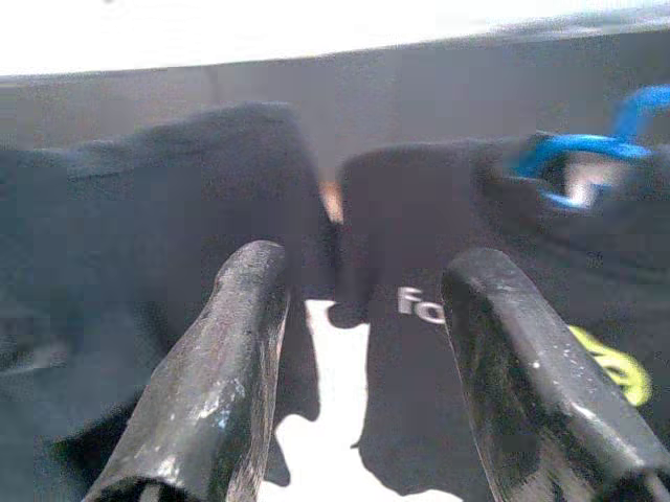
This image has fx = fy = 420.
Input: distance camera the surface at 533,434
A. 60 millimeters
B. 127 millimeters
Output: A
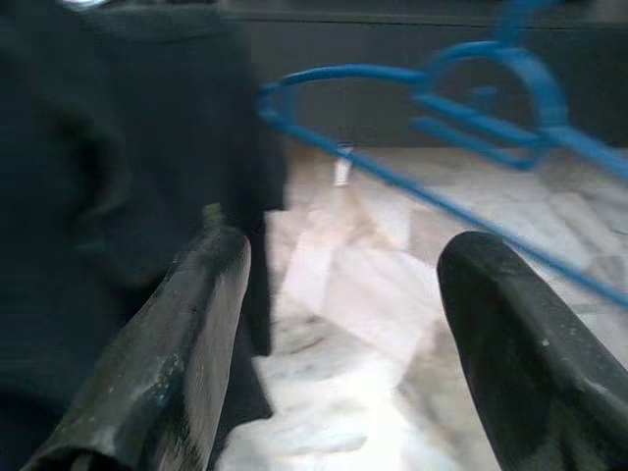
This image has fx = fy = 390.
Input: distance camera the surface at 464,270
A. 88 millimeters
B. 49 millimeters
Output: A
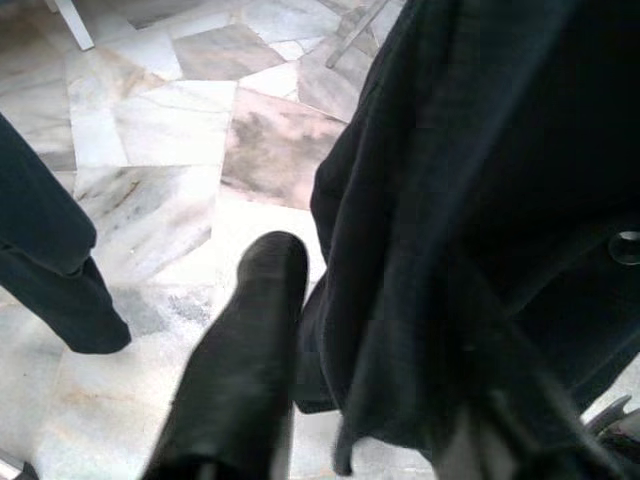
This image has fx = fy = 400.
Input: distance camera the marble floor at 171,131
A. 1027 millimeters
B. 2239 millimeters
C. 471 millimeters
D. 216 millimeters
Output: A
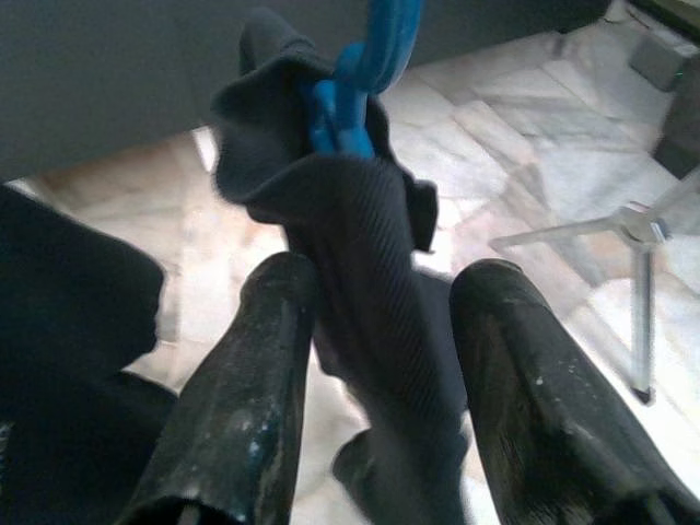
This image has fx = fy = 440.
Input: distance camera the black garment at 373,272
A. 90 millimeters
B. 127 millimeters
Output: A
